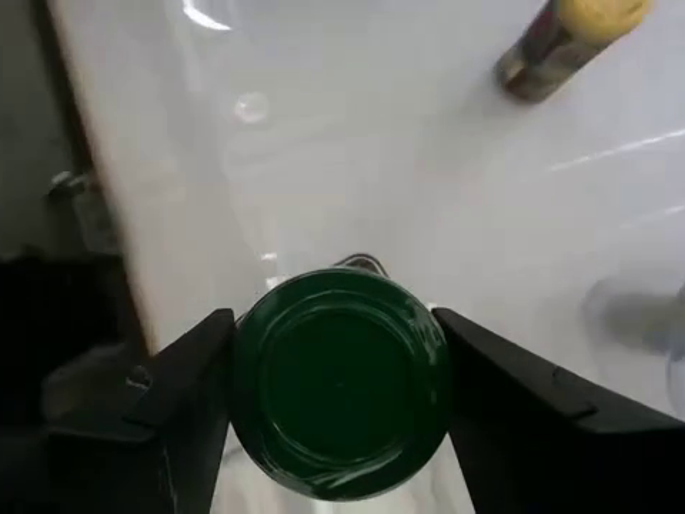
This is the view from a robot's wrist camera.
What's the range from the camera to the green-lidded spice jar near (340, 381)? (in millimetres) Estimated at 88 millimetres.
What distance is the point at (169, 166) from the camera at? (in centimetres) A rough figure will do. Roughly 36 centimetres from the viewpoint.
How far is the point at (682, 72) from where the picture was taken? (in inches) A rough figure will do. Its depth is about 16 inches.
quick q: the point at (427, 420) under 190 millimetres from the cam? yep
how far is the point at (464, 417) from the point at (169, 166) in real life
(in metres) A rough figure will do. About 0.34 metres, straight-line.
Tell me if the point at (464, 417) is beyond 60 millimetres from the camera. yep
